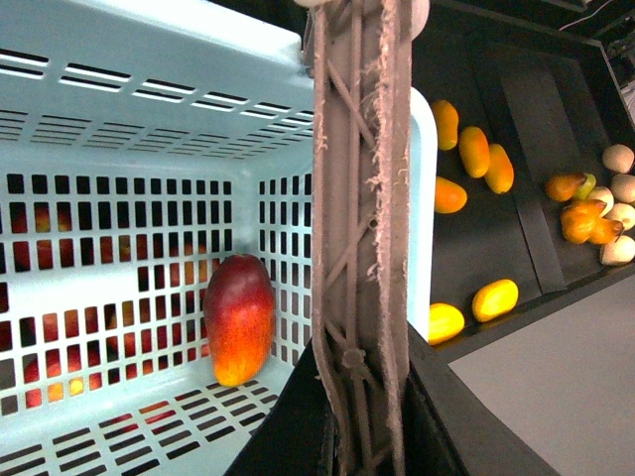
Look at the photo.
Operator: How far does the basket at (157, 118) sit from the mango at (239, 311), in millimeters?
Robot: Approximately 163 millimeters.
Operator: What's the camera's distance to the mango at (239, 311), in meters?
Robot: About 0.322 meters from the camera.
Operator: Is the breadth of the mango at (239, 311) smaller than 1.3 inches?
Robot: no
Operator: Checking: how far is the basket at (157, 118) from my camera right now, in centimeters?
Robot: The basket at (157, 118) sits about 22.2 centimeters away.
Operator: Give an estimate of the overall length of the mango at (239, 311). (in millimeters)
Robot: About 110 millimeters.
